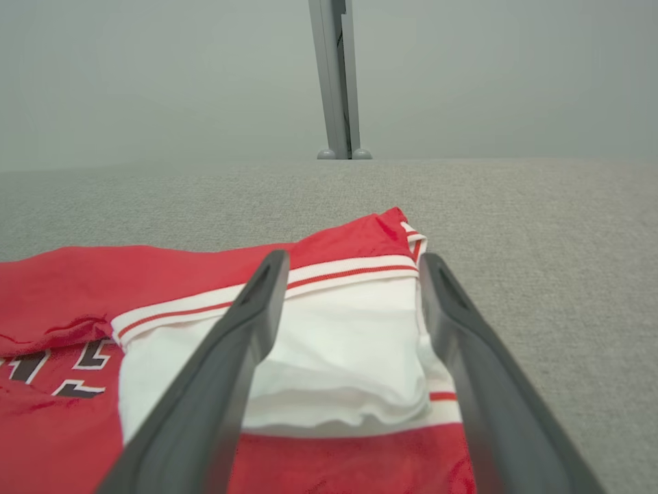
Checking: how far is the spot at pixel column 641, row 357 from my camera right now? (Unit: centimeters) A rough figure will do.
15 cm.
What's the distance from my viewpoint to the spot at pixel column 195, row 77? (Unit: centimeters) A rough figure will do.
63 cm or so.
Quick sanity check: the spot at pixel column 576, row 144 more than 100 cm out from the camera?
no
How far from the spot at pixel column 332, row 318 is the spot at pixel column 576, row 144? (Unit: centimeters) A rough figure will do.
approx 61 cm
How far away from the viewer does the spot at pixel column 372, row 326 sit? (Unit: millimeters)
I'd estimate 161 mm.
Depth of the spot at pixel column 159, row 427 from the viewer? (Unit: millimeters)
It's 59 mm away.
